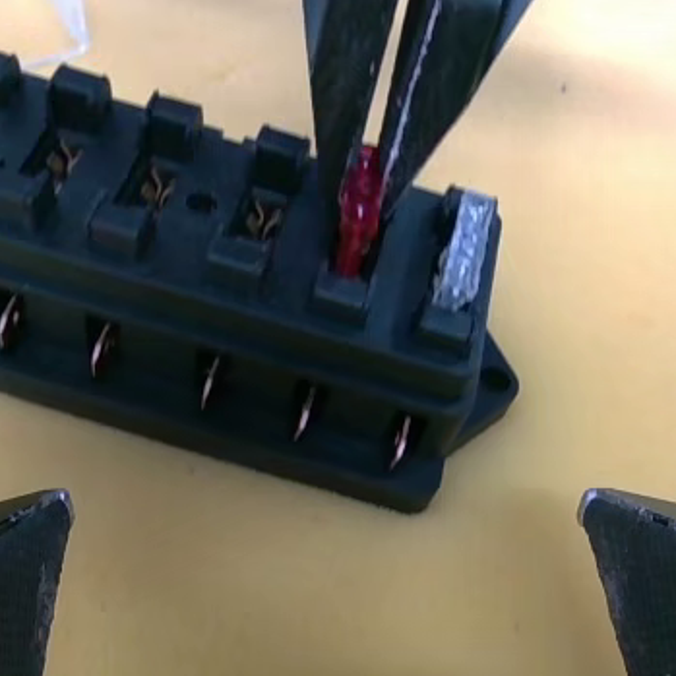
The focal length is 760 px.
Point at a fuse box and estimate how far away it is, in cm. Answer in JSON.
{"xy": [181, 312], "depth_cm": 10.2}
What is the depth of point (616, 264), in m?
0.142
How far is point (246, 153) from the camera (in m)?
0.110
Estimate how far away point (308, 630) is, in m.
0.105
